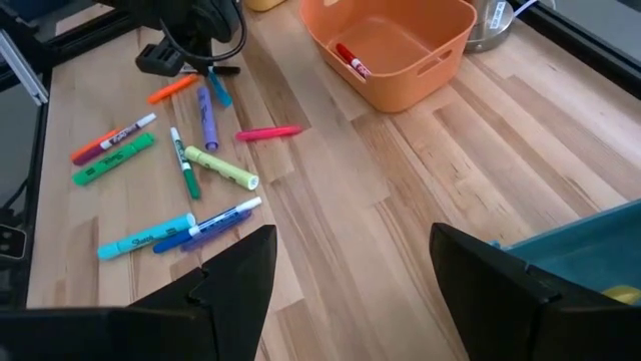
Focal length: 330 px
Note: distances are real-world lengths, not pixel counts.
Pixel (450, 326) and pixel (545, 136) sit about 224 millimeters from each other.
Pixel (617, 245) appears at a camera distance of 271 millimeters.
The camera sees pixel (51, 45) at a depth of 653 millimeters.
